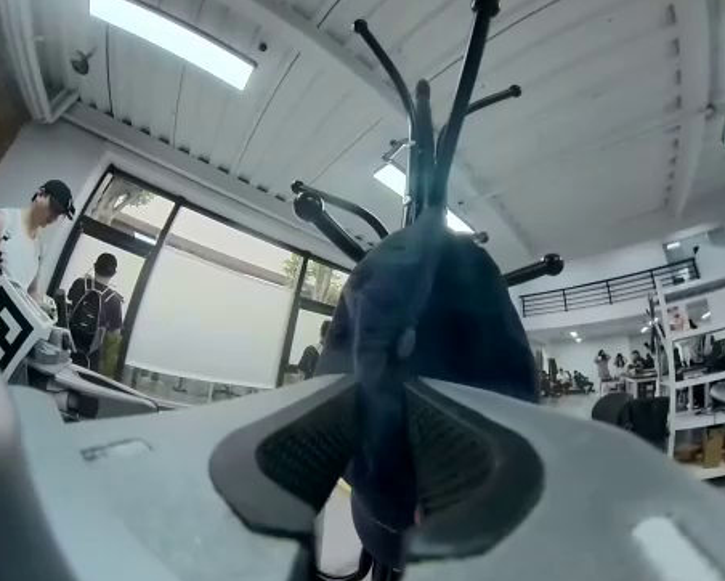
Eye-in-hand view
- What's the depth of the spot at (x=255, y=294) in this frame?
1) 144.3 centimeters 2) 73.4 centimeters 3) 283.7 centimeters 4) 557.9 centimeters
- 3
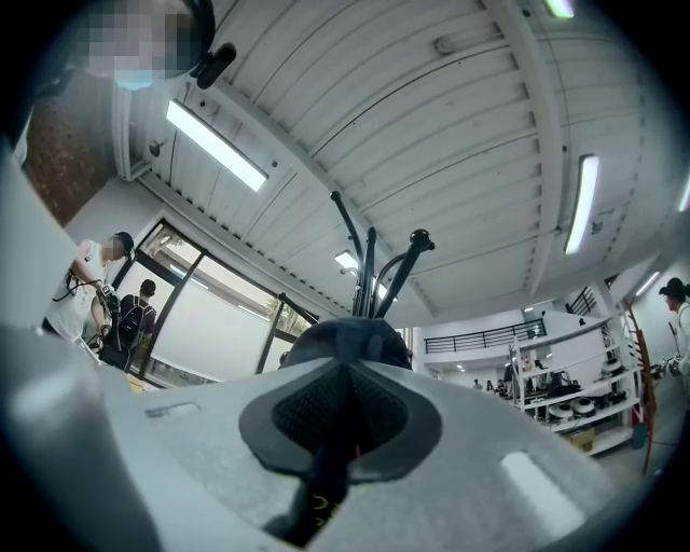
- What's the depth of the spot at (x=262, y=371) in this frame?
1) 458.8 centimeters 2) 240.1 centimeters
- 2
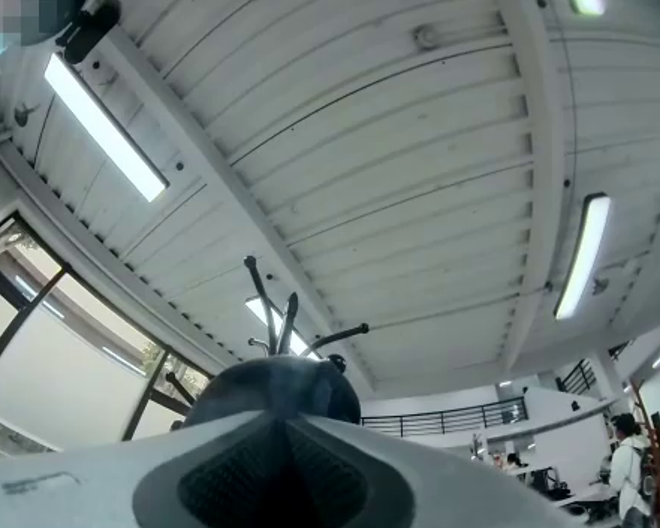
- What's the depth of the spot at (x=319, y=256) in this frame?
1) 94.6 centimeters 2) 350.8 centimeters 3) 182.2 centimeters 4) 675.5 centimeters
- 3
